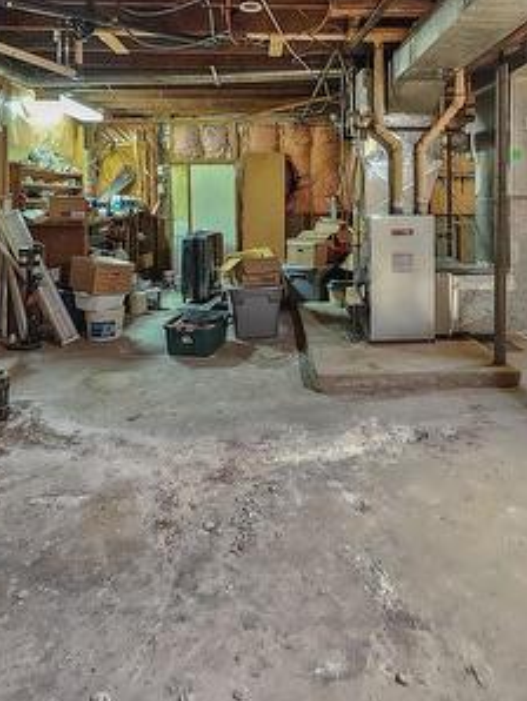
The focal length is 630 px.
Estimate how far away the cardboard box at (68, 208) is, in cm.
575.8
